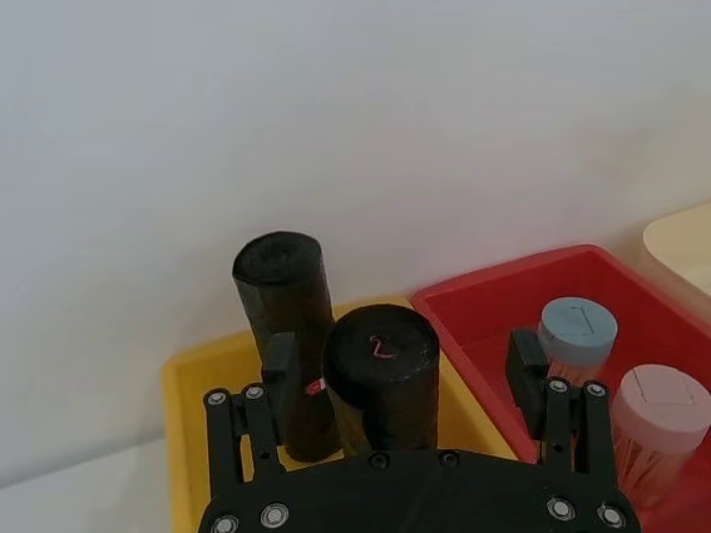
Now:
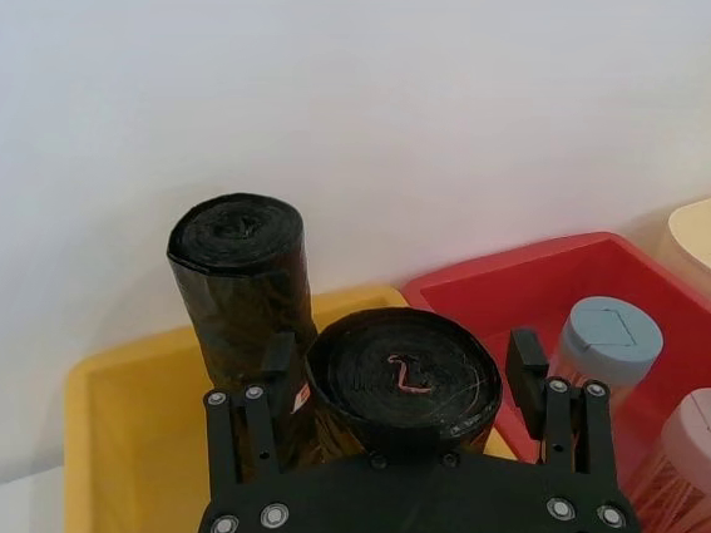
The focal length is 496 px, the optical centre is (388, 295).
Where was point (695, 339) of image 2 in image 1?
[663, 331]
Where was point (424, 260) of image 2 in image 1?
[429, 274]
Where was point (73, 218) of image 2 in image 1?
[168, 254]
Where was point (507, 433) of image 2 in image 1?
[484, 402]
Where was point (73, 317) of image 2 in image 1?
[166, 325]
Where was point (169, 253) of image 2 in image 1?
[234, 273]
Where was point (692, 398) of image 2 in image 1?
[634, 373]
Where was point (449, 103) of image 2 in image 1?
[435, 153]
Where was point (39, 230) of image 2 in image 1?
[146, 262]
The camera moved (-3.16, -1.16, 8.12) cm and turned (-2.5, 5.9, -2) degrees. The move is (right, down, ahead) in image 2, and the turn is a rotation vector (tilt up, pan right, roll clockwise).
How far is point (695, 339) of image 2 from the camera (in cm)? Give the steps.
In image 1: (663, 331)
Lens distortion: small
Without the rotation = (663, 331) rotated by (2.5, -5.9, 2) degrees = (598, 316)
Parallax in x = 598 - 695 = -97 px
Pixels from centre = 598 - 388 = 210 px
Depth = (focal length · move right - pixels from centre · move ahead) / parallax = (496 · (-3.16) - 210 · 8.12) / (-97) = (-1567.36 - 1705.2) / (-97) = -3272.56 / (-97) = 33.7 cm
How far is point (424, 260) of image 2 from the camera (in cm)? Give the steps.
In image 1: (429, 274)
Lens distortion: small
Without the rotation = (429, 274) rotated by (2.5, -5.9, 2) degrees = (379, 253)
Parallax in x = 379 - 424 = -45 px
Pixels from centre = 379 - 388 = -9 px
Depth = (focal length · move right - pixels from centre · move ahead) / parallax = (496 · (-3.16) - (-9) · 8.12) / (-45) = (-1567.36 - (-73.08)) / (-45) = -1494.28 / (-45) = 33.2 cm
